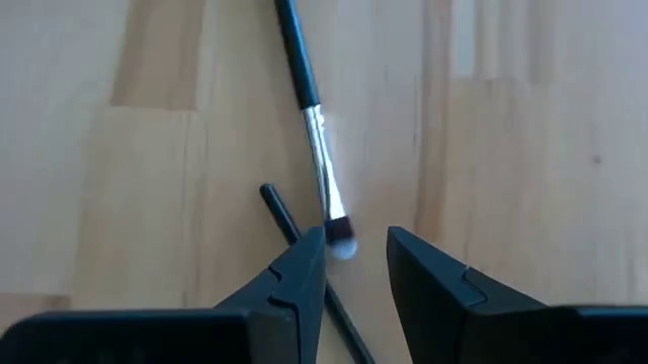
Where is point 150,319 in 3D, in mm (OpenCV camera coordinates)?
(-19, 15, 34)

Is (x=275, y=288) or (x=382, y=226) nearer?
(x=275, y=288)

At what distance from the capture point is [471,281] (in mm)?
68

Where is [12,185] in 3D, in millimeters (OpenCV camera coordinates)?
(-113, 1, 116)

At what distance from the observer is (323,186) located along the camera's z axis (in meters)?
0.118

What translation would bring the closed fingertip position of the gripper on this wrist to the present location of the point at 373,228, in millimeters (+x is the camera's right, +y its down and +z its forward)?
(5, -2, 9)

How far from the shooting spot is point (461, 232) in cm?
11.9

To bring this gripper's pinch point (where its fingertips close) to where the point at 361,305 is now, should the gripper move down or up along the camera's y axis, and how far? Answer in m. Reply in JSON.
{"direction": "down", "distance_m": 0.026}

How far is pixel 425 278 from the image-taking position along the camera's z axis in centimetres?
7.4

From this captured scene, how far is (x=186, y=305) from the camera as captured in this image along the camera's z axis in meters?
0.115

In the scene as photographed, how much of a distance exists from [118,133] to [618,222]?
0.609 feet

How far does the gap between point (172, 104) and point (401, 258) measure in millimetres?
95

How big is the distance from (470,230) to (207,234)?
95mm

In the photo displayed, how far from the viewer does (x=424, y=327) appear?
7.5 centimetres

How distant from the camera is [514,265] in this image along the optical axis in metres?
0.118

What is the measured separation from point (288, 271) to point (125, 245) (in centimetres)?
7.7

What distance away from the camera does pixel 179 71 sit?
119mm

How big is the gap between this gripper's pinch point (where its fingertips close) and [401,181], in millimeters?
26

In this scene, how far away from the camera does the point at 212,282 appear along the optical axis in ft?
0.379

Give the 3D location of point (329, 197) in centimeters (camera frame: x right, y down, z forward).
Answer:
(0.0, 0.6, 11.8)

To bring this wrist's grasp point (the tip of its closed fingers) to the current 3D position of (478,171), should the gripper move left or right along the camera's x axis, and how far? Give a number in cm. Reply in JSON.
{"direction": "right", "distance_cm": 4.4}

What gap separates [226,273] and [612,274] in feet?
0.459

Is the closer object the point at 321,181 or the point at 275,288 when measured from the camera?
the point at 275,288

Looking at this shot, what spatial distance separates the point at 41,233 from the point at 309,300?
10.9 centimetres

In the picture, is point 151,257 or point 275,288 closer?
point 275,288
